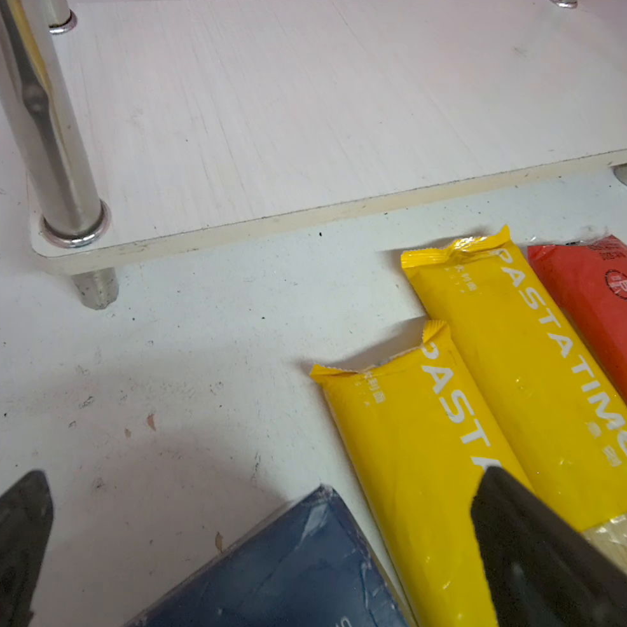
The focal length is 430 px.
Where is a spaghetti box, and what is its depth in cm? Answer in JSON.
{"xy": [296, 585], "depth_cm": 13.4}
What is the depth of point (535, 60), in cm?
34.5
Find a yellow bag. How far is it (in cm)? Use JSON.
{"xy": [423, 437], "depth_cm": 21.2}
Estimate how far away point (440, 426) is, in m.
0.215
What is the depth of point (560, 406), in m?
0.234
